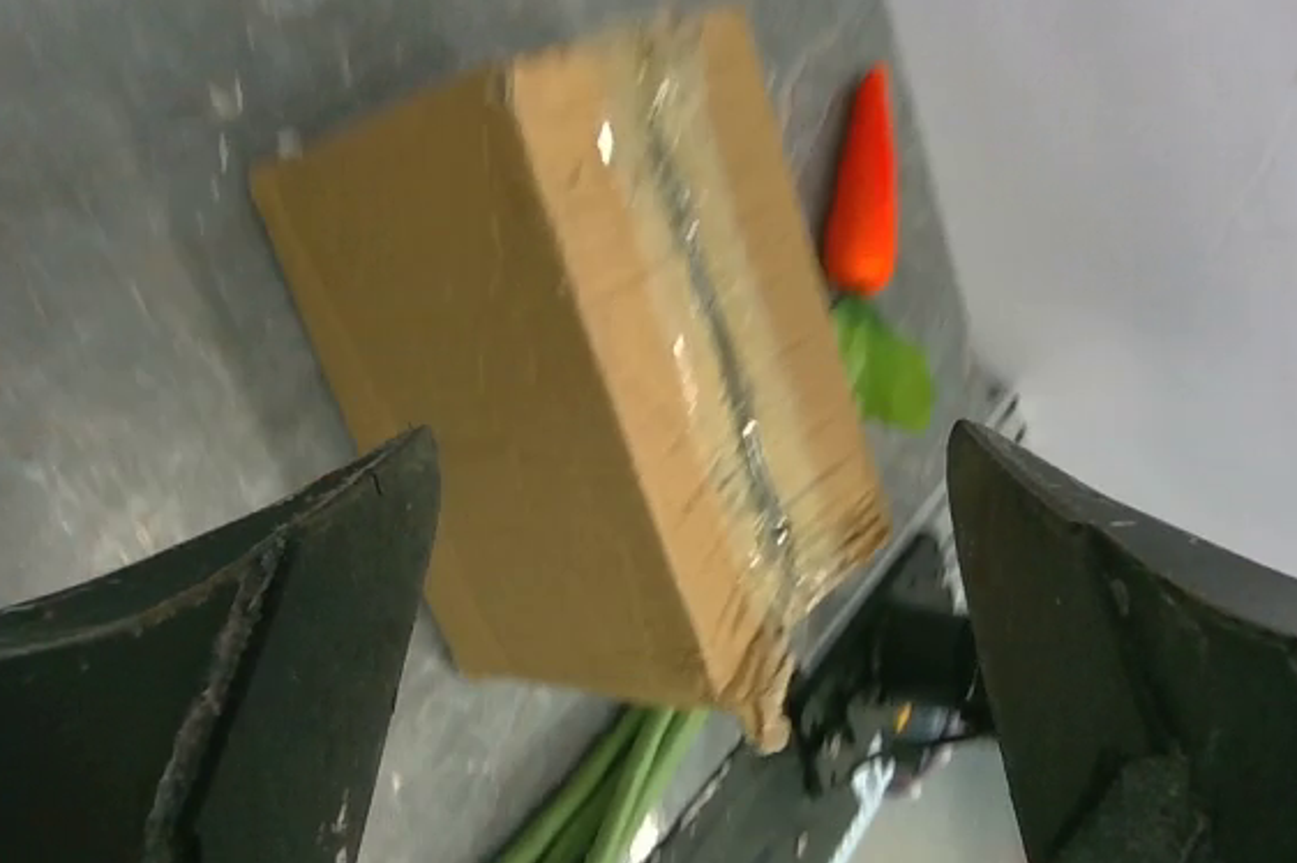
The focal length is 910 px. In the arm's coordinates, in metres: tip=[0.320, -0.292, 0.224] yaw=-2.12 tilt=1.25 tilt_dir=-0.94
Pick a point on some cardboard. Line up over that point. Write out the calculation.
Cardboard: at (548, 264)
Spot straight below the gripper: (192, 480)
Gap right in the image ≈ 0.033 m
Gap up in the image ≈ 0.053 m
Image right, in the arm's axes = (cos(yaw), sin(yaw)) = (cos(-2.12), sin(-2.12)) = (-0.522, -0.853)
Image up, in the arm's axes = (-sin(yaw), cos(yaw)) = (0.853, -0.522)
Move = gap right · image right + gap up · image up = 0.033 · (-0.522, -0.853) + 0.053 · (0.853, -0.522) = (0.028, -0.056) m
Target = tip + move = (0.320, -0.292) + (0.028, -0.056) = (0.348, -0.348) m
Length of the move = √(0.028² + (-0.056)²) = 0.063 m
Lined up before the move (within 0.02 m)? 0.063 ≥ 0.02, so no
